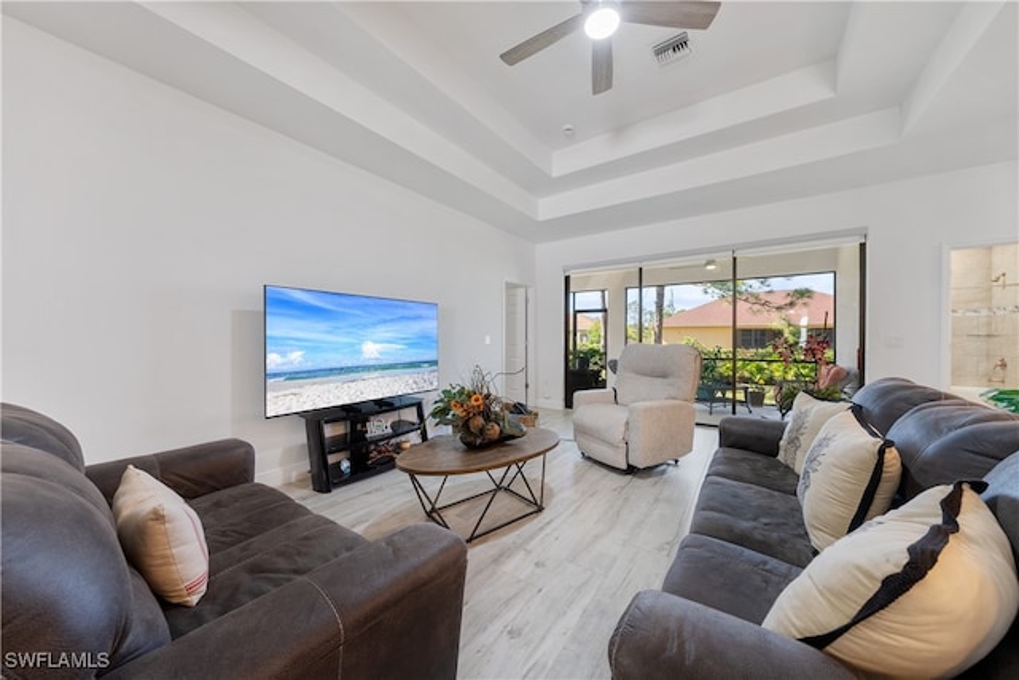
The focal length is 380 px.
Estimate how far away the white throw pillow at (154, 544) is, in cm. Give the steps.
Opposite edges: (118, 485), (205, 594)
Real size ≈ 35.1 cm
Size in the image = √((205 − 118)² + (594 − 485)²) = 139 px
Distance from the camera = focal length × real size / size in the image = 380 × 35.1 / 139 = 96.0 cm
